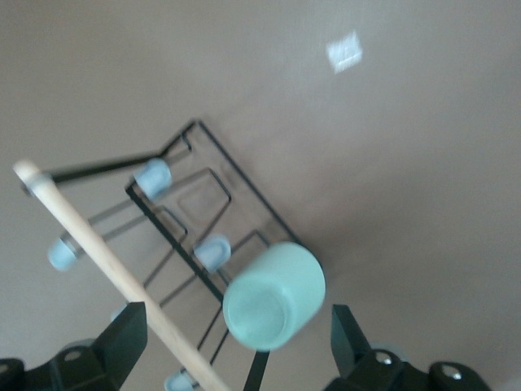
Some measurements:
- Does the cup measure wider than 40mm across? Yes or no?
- yes
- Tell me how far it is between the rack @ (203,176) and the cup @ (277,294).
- ~183mm
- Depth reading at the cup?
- ~240mm
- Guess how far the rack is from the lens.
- ~371mm
